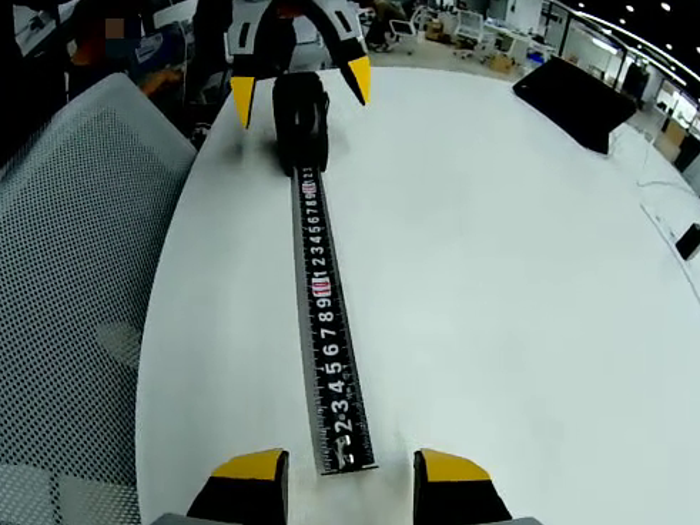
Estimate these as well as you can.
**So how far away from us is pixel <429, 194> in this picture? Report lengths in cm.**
24.7 centimeters.

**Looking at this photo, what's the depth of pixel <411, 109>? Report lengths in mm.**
357 millimeters.

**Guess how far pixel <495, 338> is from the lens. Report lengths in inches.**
6.5 inches.

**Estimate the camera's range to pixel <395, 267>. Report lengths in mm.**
200 millimeters.

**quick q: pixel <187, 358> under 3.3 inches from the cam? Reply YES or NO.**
NO.

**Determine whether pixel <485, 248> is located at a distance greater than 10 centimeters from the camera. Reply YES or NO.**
YES.

